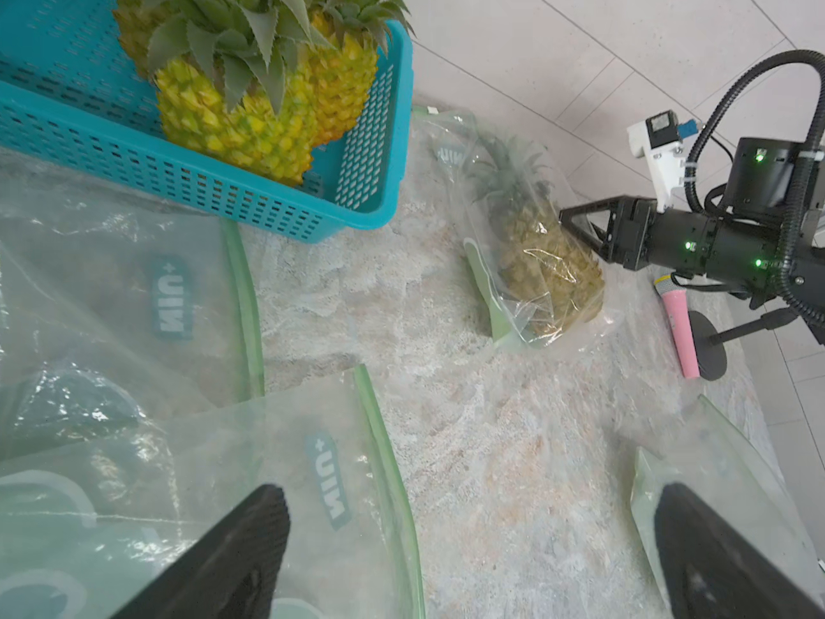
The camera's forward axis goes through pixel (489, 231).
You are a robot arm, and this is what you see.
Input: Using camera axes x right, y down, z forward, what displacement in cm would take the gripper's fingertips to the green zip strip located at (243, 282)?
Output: [-19.2, -2.9, 26.0]
